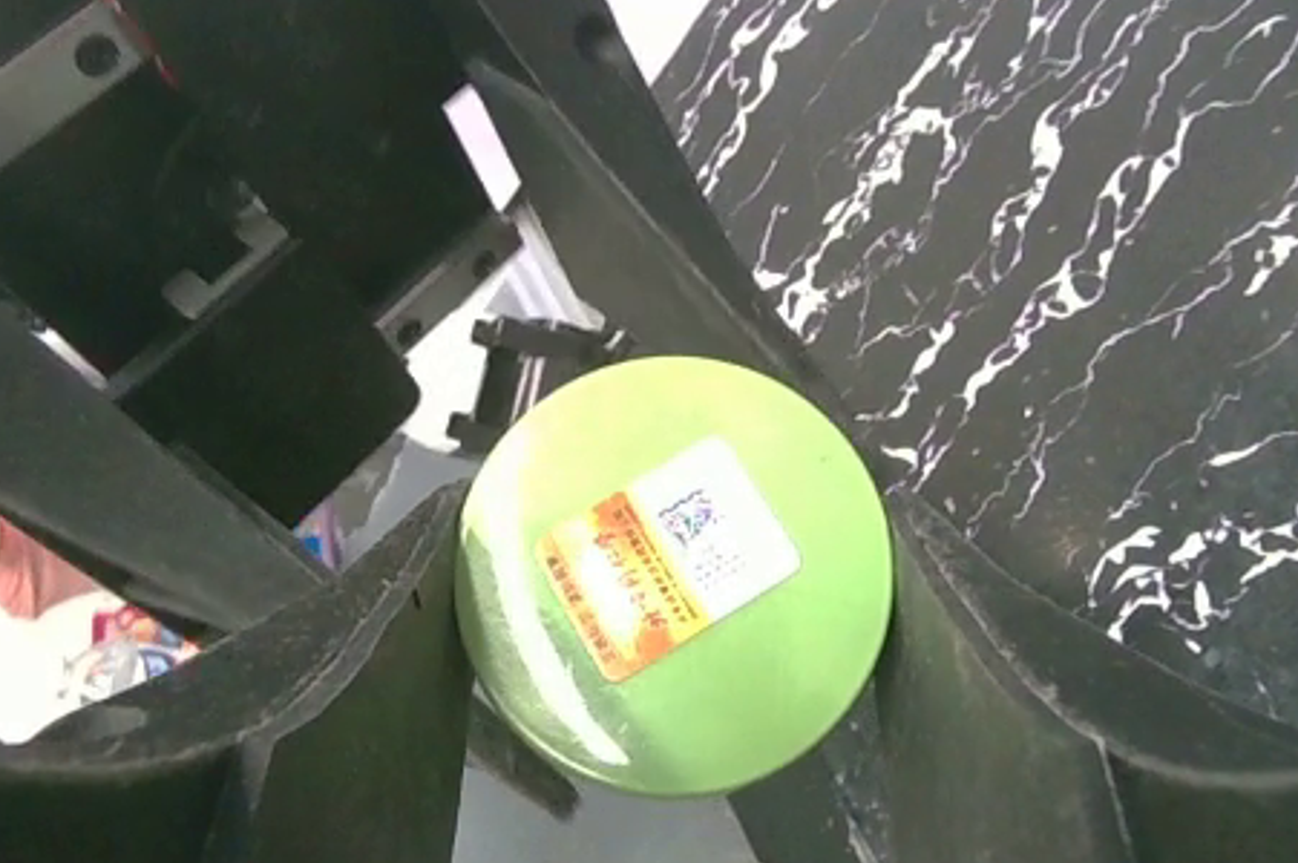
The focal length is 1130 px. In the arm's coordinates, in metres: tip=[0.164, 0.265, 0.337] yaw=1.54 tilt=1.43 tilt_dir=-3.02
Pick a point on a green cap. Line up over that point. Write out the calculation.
Green cap: at (674, 568)
Going straight down, the gripper lands at: (680, 515)
Offset right in the picture ≈ 0.014 m
Offset up in the picture ≈ -0.014 m
Picture right, in the arm's axes = (cos(yaw), sin(yaw)) = (cos(1.54), sin(1.54)) = (0.031, 1.000)
Picture up, in the arm's axes = (-sin(yaw), cos(yaw)) = (-1.000, 0.031)
Move = offset right · picture right + offset up · picture up = 0.014 · (0.031, 1.000) + (-0.014) · (-1.000, 0.031) = (0.014, 0.014) m
Target = tip + move = (0.164, 0.265) + (0.014, 0.014) = (0.178, 0.279) m
Distance to move = √(0.014² + 0.014²) = 0.01980 m
Lined up to begin with (within 0.02 m)? 0.01980 < 0.02, so yes
